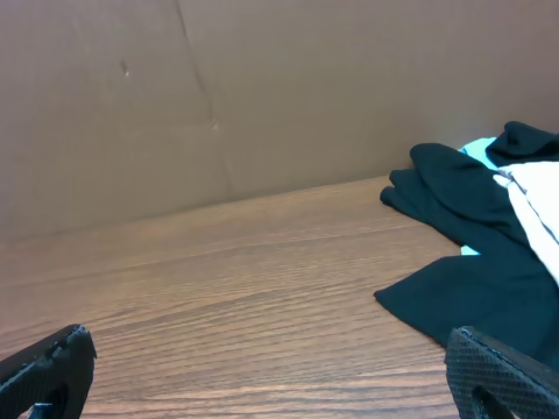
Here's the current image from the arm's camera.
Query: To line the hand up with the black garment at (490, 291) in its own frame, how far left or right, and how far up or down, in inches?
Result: 7.5 inches right / 5.1 inches down
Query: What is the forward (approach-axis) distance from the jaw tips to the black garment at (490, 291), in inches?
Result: 7.6 inches
